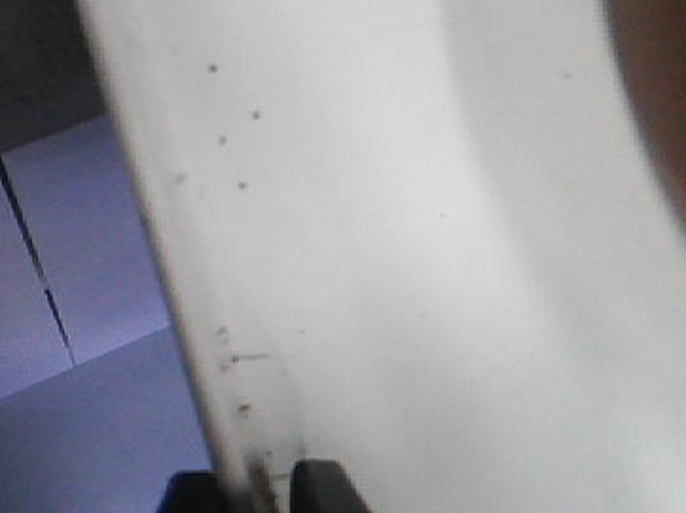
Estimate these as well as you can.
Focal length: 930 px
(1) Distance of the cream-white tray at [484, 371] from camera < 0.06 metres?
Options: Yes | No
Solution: No
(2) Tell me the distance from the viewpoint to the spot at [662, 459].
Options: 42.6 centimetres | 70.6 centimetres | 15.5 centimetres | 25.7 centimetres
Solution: 15.5 centimetres
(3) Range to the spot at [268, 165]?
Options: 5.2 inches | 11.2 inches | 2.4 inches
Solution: 5.2 inches
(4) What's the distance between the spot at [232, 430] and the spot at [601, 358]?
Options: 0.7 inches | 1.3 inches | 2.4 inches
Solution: 2.4 inches
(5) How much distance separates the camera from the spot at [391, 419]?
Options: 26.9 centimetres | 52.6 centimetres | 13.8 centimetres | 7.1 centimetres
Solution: 13.8 centimetres
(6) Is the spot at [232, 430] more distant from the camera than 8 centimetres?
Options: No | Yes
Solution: Yes
